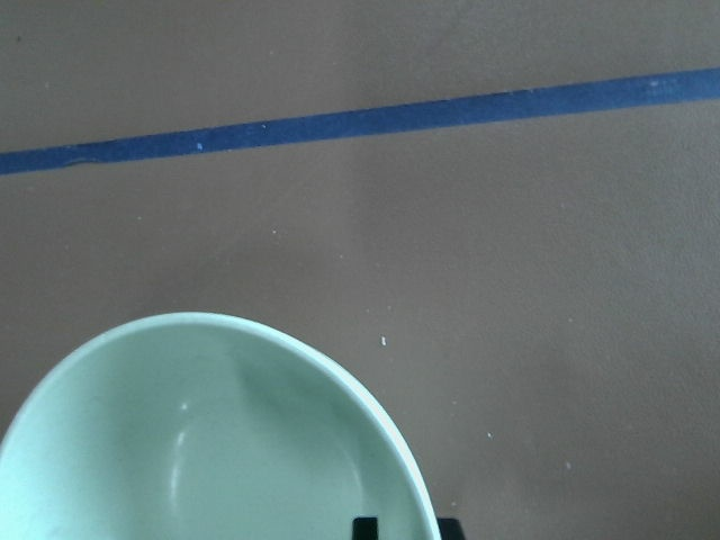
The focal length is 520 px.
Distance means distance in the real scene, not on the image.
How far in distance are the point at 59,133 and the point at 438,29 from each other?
0.17 metres

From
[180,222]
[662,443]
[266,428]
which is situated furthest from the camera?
[180,222]

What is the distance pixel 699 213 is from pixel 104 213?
0.720ft

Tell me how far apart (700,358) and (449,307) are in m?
0.08

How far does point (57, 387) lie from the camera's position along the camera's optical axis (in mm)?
165

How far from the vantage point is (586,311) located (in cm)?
16.8

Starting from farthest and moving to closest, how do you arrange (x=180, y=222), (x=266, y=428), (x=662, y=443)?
1. (x=180, y=222)
2. (x=266, y=428)
3. (x=662, y=443)

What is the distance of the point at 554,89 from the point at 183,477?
0.624 feet

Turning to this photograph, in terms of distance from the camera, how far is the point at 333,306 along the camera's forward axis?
189 millimetres

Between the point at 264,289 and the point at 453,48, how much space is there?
0.365 ft

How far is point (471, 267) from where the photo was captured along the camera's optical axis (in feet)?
0.58

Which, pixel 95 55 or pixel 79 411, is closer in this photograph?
pixel 79 411

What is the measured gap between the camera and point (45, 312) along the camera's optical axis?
219 millimetres

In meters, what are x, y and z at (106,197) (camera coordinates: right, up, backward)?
(-0.106, 0.029, -0.216)

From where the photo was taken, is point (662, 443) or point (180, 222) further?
point (180, 222)

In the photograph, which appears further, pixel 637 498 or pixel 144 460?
pixel 144 460

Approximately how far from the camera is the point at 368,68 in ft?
0.63

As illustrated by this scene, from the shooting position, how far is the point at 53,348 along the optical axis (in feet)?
0.71

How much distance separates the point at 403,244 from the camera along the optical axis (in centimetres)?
18.5

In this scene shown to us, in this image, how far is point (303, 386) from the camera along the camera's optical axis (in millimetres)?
183

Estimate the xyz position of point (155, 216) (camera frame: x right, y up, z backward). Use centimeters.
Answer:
(-8.3, 2.1, -21.0)

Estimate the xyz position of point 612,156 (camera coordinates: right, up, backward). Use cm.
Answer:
(8.2, 3.6, -17.0)

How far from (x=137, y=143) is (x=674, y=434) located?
0.22 m
